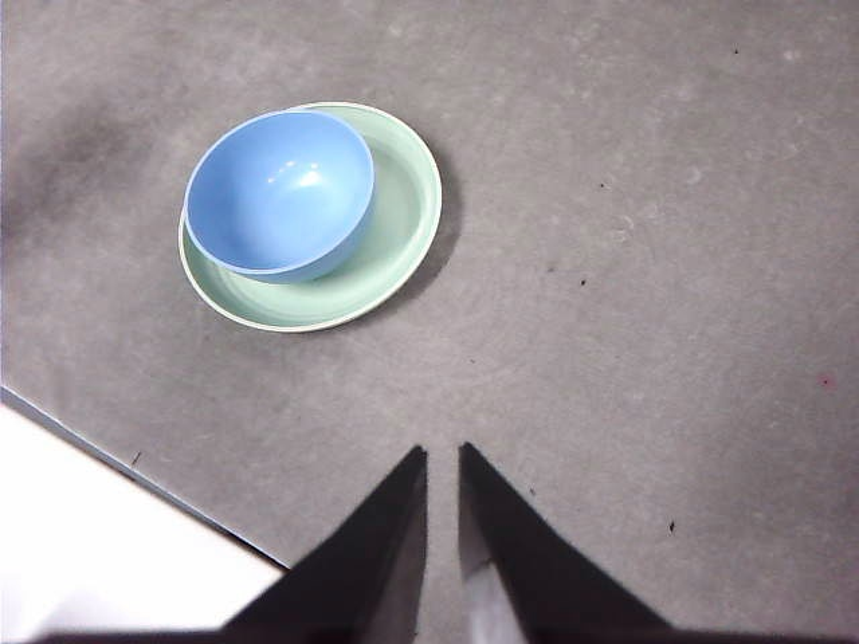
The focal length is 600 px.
(1) what is distance between the blue bowl at 278,195 and the green plate at 407,197
Solution: ~4.0 inches
(2) how wide the blue bowl at 278,195 is?
Solution: ~5.0 inches
(3) How far into the scene is the blue bowl at 278,195, counting from the camera?
Solution: ~18.6 inches
